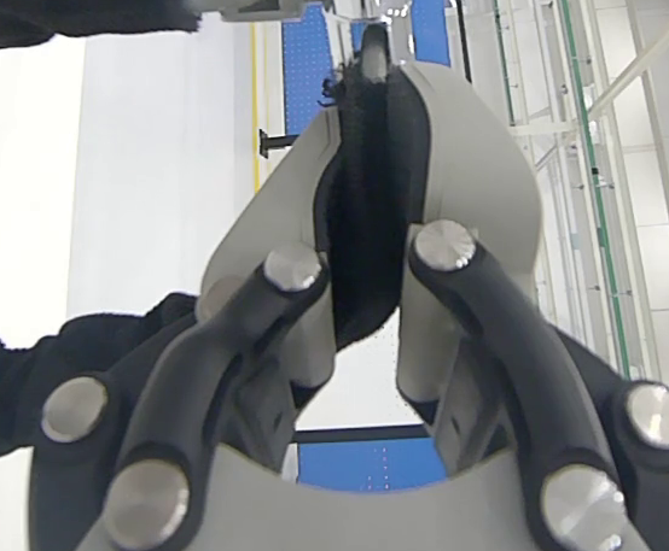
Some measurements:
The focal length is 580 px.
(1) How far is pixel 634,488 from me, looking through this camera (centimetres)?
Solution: Around 6.9 centimetres.
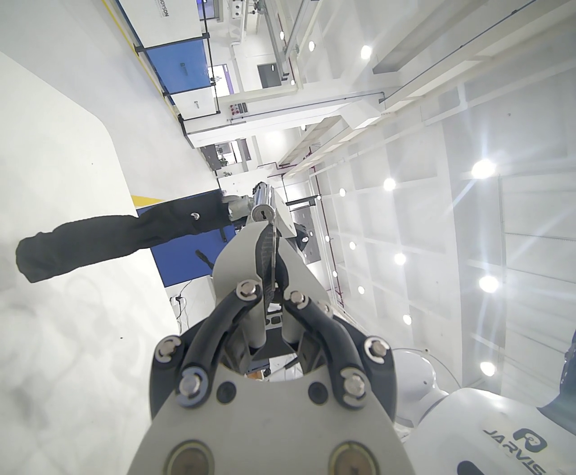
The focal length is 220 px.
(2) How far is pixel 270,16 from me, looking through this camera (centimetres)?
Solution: Around 452.3 centimetres.
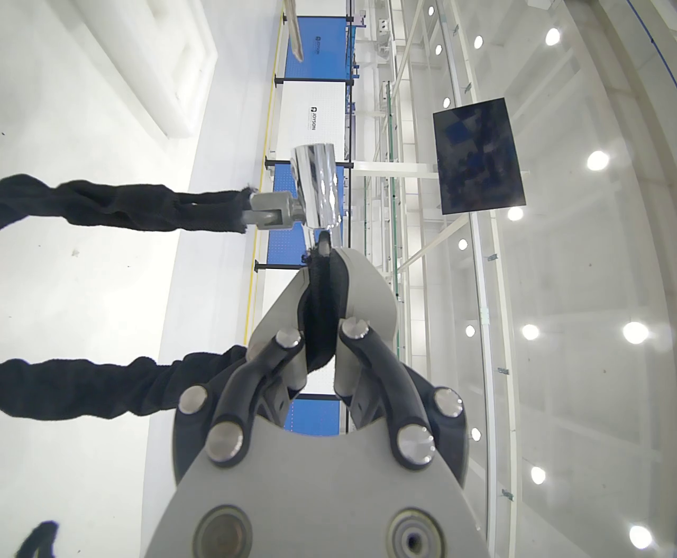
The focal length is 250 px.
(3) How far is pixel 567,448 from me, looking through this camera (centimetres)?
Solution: Around 308.8 centimetres.
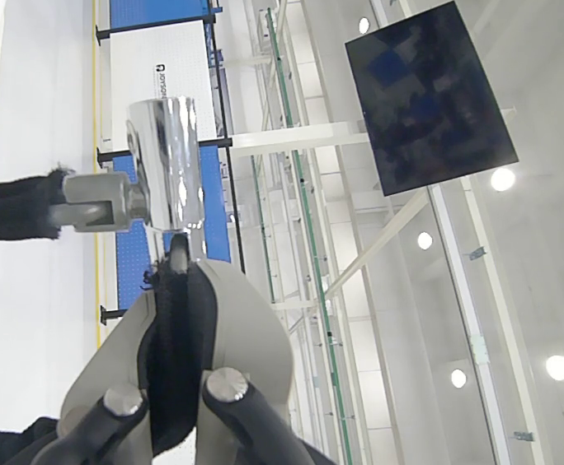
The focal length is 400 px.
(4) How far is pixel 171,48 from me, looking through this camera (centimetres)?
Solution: Around 348.1 centimetres.
